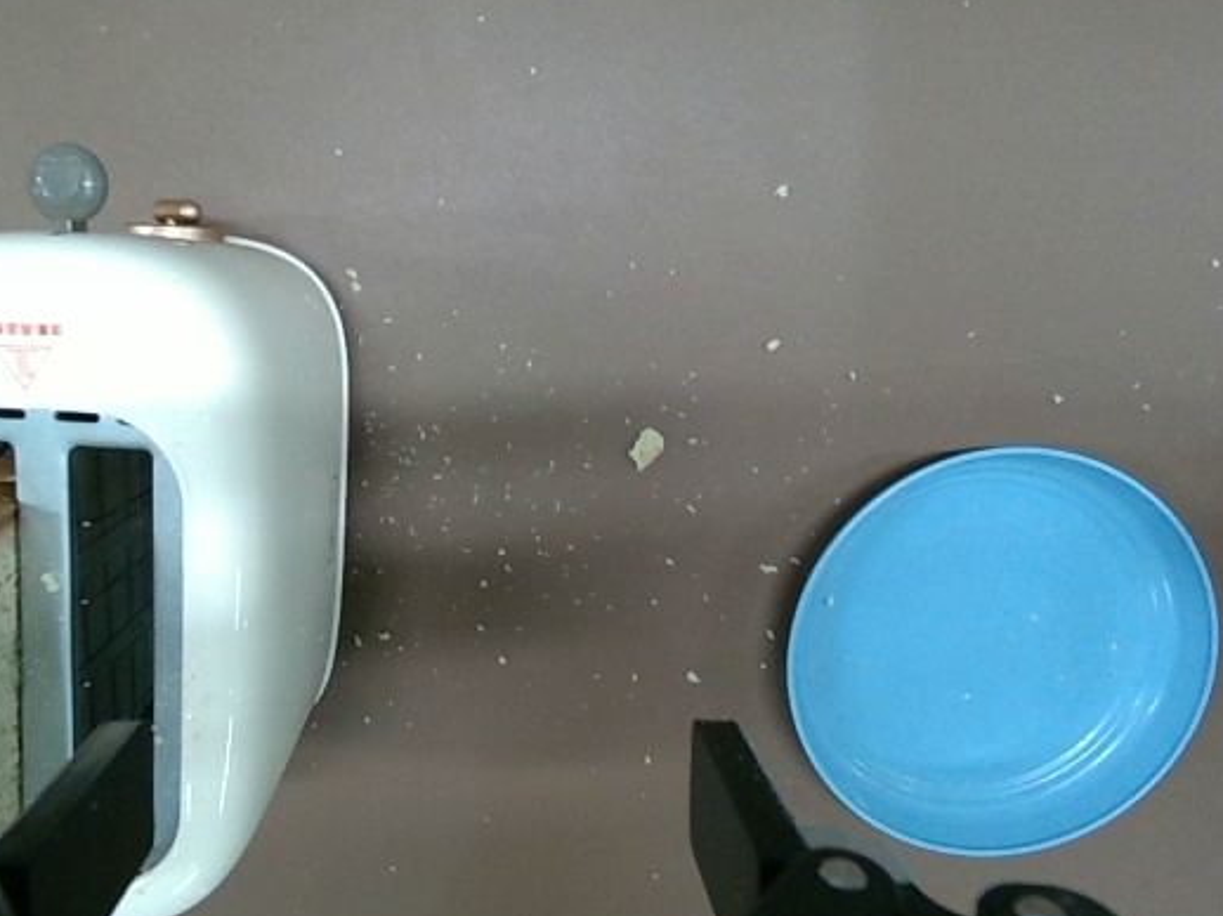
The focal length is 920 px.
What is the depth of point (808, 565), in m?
0.436
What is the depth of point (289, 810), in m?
0.455
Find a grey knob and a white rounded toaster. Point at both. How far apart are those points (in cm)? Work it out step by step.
Grey knob: pixel (67, 178), depth ≈ 27.2 cm
White rounded toaster: pixel (157, 367), depth ≈ 26.1 cm
Gap in the image plane ≈ 6.5 cm
Depth gap = 27.2 − 26.1 = 1.1 cm
Straight-line distance = √(gap in the image plane² + depth gap²) = √(6.5² + 1.1²) = 6.6 cm
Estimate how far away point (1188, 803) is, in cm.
45.3
